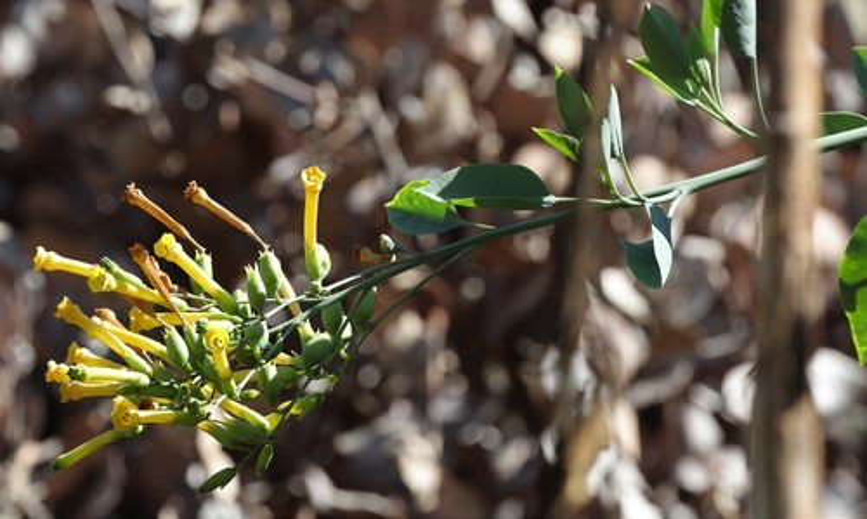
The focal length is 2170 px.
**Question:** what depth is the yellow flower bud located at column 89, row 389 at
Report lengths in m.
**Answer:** I'd estimate 0.695m.

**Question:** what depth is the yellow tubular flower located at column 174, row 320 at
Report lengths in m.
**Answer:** I'd estimate 0.701m.

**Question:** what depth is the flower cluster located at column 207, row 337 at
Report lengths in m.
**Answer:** I'd estimate 0.674m.

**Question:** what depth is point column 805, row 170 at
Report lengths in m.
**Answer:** I'd estimate 0.499m.

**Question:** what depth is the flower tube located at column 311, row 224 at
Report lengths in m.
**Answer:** I'd estimate 0.728m.

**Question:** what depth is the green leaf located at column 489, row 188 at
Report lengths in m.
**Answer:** I'd estimate 0.723m.

